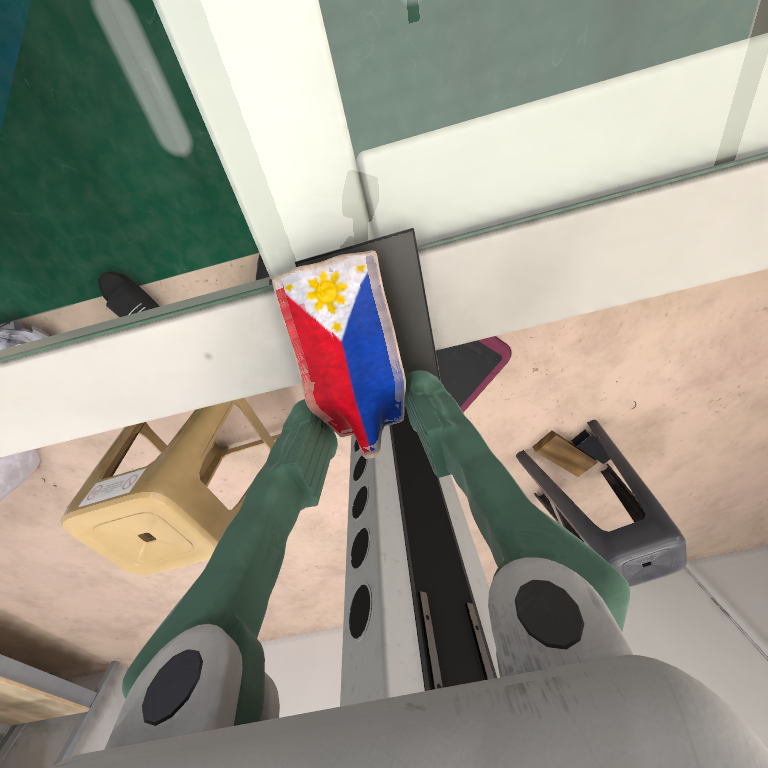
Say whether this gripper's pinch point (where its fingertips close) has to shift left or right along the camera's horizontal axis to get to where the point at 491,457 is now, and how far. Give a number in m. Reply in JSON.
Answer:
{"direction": "right", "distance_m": 0.037}

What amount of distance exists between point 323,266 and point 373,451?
7.2 cm

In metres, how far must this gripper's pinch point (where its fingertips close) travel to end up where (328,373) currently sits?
0.033

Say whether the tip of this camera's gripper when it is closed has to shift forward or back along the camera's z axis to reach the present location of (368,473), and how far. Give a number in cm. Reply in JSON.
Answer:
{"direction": "forward", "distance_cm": 39.7}

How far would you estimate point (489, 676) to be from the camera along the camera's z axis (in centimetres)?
33.7

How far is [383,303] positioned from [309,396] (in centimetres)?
4.6

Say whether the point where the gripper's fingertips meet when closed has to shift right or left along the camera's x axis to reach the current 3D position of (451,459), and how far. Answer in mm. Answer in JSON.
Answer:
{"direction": "right", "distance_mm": 28}

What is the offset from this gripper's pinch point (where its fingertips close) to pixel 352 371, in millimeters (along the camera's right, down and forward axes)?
(-5, -18, -25)

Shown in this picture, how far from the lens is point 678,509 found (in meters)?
1.590

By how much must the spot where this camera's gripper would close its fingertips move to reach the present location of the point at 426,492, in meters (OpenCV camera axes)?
(0.086, 0.189, 0.411)

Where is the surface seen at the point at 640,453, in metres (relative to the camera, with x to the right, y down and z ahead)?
(1.176, 0.319, 1.340)

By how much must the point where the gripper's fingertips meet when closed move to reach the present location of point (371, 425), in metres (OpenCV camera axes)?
(0.002, 0.002, -0.023)

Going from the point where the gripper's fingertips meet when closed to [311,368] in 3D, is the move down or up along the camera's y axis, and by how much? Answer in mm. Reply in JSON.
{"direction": "up", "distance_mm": 20}

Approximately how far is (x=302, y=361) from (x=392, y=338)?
0.036 m

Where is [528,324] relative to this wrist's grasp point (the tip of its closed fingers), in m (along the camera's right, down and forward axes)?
(0.076, -0.042, 0.004)

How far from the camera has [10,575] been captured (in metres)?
1.481

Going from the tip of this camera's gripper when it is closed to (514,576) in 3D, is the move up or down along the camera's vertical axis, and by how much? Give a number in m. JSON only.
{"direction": "down", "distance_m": 0.020}

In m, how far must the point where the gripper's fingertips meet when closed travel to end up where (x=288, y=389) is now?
0.967

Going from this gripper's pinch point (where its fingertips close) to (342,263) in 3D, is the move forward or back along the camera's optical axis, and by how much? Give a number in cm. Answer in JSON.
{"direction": "back", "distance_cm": 2.8}

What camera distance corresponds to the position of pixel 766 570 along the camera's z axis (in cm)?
176.4
